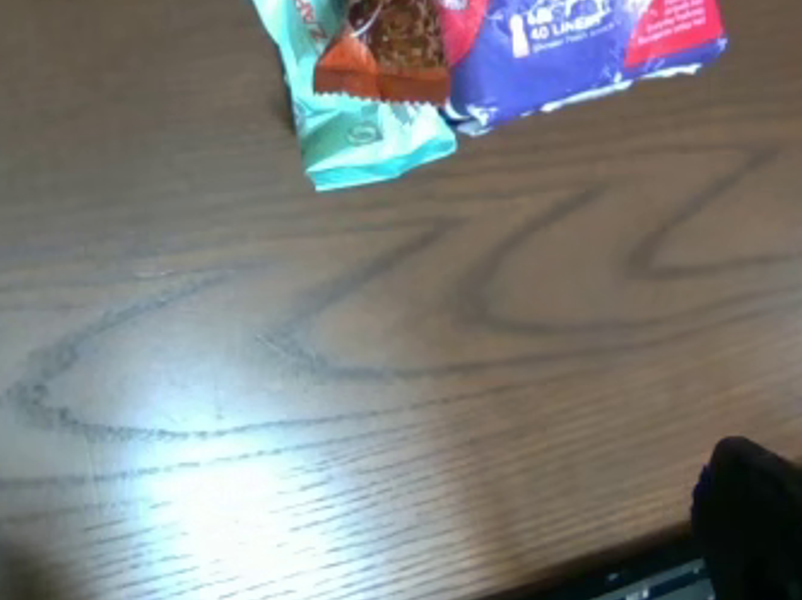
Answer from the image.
How far ahead of the fingertips, along the approach axis, is the teal packet?
Approximately 22.5 cm.
On which side, left or right, of the fingers is the teal packet?
Right.
